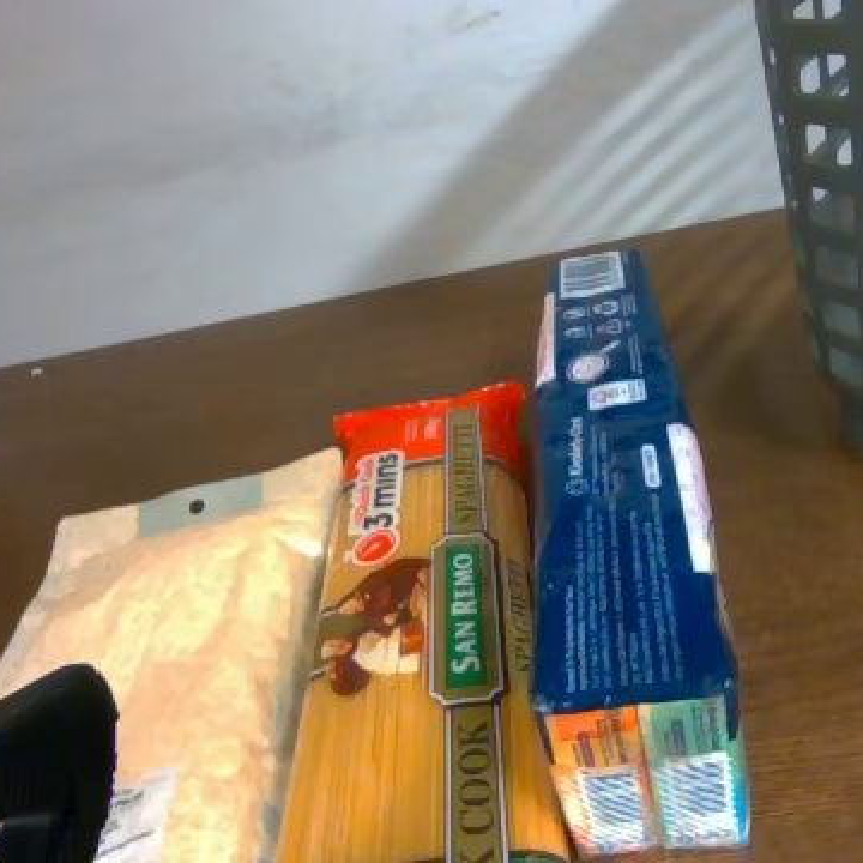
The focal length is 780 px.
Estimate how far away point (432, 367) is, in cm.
49.6
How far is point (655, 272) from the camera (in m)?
0.54
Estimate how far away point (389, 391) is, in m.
0.48
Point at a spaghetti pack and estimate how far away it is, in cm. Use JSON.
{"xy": [631, 638], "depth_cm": 19.9}
